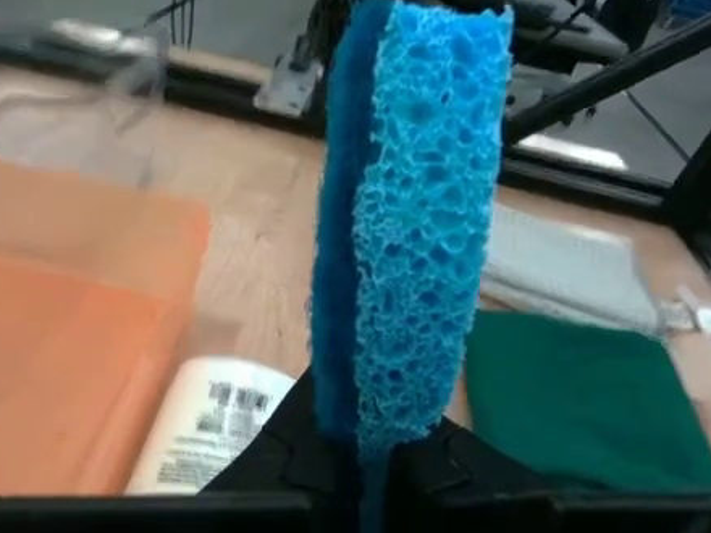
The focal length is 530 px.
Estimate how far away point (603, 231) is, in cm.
47.8
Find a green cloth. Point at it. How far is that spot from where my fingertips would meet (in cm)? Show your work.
Where the fingertips would meet: at (339, 379), depth ≈ 11.0 cm
Green cloth: at (582, 409), depth ≈ 26.7 cm
Forward = object depth − fingertip depth = 26.7 − 11.0 = 15.7 cm
Right of the fingertips ≈ 14.0 cm
Down from the fingertips ≈ 4.3 cm
Straight-line distance = √(forward² + right² + down²) = √(15.7² + 14.0² + 4.3²) = 21.5 cm
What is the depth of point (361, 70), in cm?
6.5
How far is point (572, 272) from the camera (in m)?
0.381
